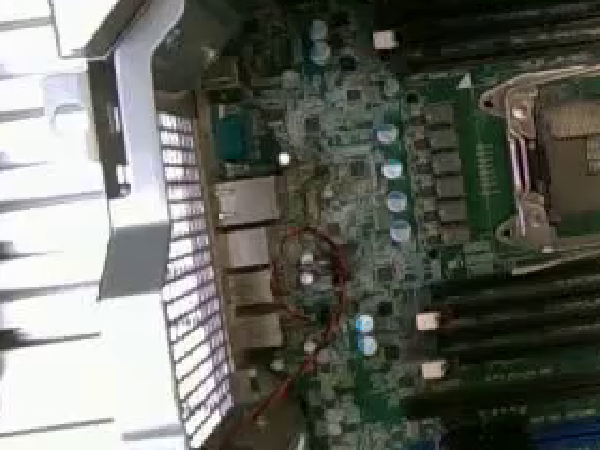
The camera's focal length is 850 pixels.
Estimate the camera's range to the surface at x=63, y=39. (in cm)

22.2 centimeters

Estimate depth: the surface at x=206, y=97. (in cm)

35.0 centimeters

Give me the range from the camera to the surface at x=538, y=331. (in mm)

349 millimeters

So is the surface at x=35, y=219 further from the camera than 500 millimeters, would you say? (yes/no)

no

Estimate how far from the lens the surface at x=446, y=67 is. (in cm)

34.8 centimeters

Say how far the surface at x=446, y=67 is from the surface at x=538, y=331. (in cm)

11.8 centimeters

